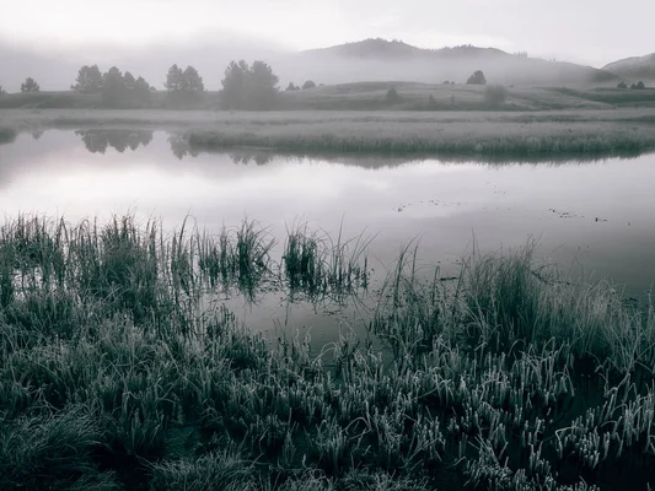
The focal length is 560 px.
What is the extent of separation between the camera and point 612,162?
92.4 ft

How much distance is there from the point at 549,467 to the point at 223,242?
758 centimetres

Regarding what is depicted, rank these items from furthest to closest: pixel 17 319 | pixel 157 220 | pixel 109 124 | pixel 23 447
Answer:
pixel 109 124 > pixel 157 220 > pixel 17 319 > pixel 23 447

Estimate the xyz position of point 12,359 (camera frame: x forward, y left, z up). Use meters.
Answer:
(6.09, 3.44, -1.24)

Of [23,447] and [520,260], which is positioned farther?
[520,260]

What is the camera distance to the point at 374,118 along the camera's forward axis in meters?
57.3

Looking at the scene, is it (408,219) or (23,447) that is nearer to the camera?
(23,447)

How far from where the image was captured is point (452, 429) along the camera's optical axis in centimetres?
552

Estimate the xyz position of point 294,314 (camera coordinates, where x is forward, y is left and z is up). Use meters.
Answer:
(8.80, 0.52, -1.09)

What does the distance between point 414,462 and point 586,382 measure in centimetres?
270

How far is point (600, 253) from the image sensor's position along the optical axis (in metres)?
12.0

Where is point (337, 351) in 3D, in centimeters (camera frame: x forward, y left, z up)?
(690, -12, -131)

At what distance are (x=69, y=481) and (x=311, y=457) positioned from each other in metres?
2.02

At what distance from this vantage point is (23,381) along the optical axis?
5927 mm

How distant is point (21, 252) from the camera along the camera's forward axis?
9.81 meters

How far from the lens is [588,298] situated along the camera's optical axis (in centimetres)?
768

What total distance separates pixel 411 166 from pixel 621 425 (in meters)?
22.4

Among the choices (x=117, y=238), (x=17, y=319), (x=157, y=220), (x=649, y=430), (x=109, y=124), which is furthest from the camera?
(x=109, y=124)

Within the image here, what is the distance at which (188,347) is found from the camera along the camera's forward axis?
6507 mm

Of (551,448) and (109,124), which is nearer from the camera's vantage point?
(551,448)

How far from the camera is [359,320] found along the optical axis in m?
8.48

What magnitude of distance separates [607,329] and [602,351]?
0.30 metres

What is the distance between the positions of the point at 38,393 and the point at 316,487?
3.13 metres
